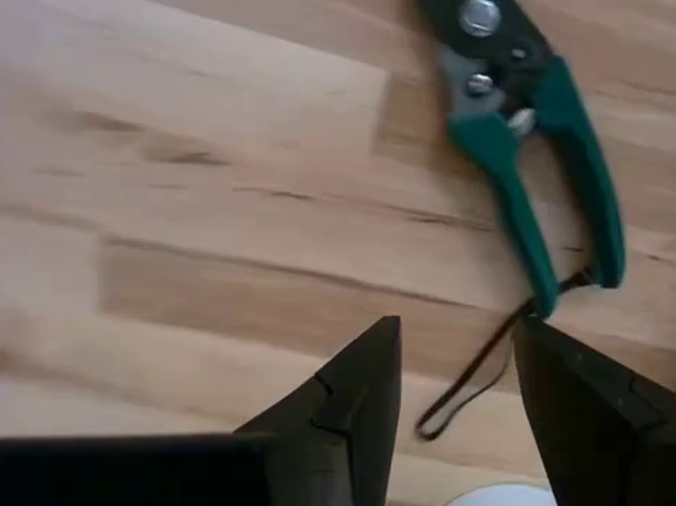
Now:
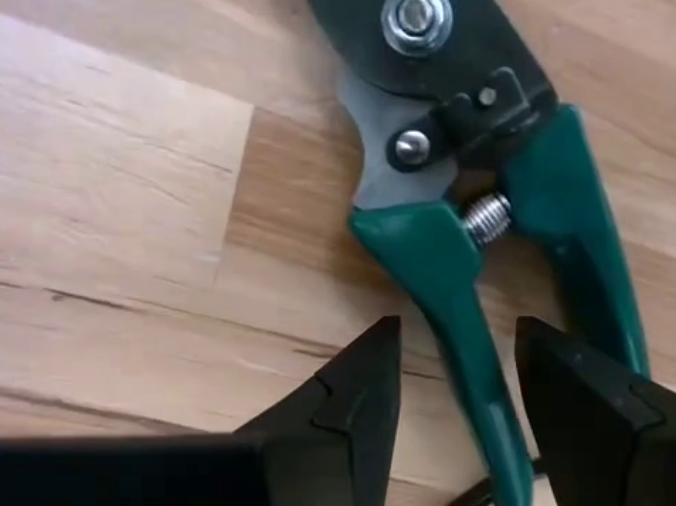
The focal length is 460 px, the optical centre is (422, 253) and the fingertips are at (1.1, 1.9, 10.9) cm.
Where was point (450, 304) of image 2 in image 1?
[505, 168]
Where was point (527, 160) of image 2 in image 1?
[541, 87]
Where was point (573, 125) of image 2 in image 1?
[563, 64]
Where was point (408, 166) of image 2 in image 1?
[475, 94]
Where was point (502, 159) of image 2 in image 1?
[527, 87]
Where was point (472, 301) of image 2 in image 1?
[516, 168]
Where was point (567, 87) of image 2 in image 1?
[558, 46]
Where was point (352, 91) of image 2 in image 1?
[443, 56]
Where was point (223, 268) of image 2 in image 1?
[371, 170]
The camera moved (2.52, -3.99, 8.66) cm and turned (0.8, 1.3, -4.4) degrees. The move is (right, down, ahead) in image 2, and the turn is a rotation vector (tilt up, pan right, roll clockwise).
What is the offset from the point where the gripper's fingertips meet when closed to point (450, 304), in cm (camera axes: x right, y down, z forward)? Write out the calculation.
In image 1: (505, 168)
Lens distortion: small
Corrected for the turn = (505, 168) rotated by (-0.8, -1.3, 4.4) degrees = (500, 181)
Shift in y = 181 - 304 = -123 px
Pixels from centre = 181 - 253 = -72 px
Depth = (focal length · move down - pixels from centre · move ahead) / shift = (460 · (-3.99) - (-72) · 8.66) / (-123) = (-1835.4 - (-623.52)) / (-123) = -1211.88 / (-123) = 9.9 cm
Right of the camera = (x - centre x) · depth / focal length = (450 - 422) · 9.9 / 460 = 0.6 cm
Down from the camera = (y - centre y) · depth / focal length = (304 - 253) · 9.9 / 460 = 1.1 cm
From the fingertips = (right, down, depth) - fingertips = (0.6, 1.1, 9.9) - (1.1, 1.9, 10.9) = (-0.5, -0.8, -1.0) cm
Between the fingers? maybe
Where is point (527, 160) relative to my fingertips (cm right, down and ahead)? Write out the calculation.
In image 1: (541, 87)
Lens distortion: small
Corrected for the turn = (541, 87) rotated by (-0.8, -1.3, 4.4) degrees = (541, 104)
Shift in y = 104 - 160 = -56 px
Pixels from centre = 104 - 253 = -149 px
Depth = (focal length · move down - pixels from centre · move ahead) / shift = (460 · (-3.99) - (-149) · 8.66) / (-56) = (-1835.4 - (-1290.34)) / (-56) = -545.06 / (-56) = 9.7 cm
Right of the camera = (x - centre x) · depth / focal length = (527 - 422) · 9.7 / 460 = 2.2 cm
Down from the camera = (y - centre y) · depth / focal length = (160 - 253) · 9.7 / 460 = -2.0 cm
From the fingertips = (right, down, depth) - fingertips = (2.2, -2.0, 9.7) - (1.1, 1.9, 10.9) = (1.1, -3.9, -1.2) cm
Between the fingers? no
